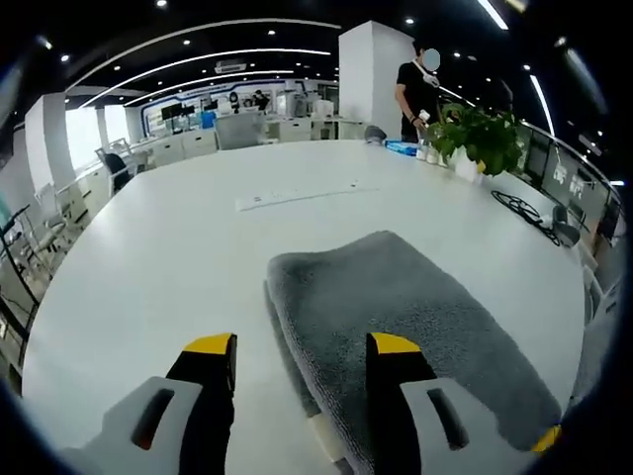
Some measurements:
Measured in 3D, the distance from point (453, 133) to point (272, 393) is 32.1 inches.
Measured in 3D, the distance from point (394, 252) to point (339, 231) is 3.9 inches.
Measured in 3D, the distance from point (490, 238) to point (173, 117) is 242.5 inches.
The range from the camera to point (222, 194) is 16.1 inches.
